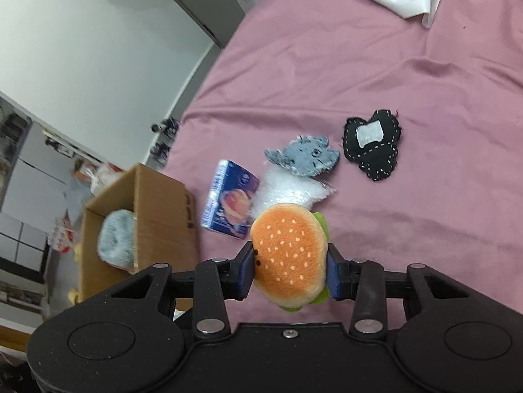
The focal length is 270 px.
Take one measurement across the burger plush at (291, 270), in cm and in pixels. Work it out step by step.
Real span ≈ 5.3 cm
Endpoints: (286, 203), (294, 308)
Span in pixels = √((294 − 286)² + (308 − 203)²) = 105 px
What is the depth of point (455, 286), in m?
0.070
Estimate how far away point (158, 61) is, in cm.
115.1
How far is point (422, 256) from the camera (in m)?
0.175
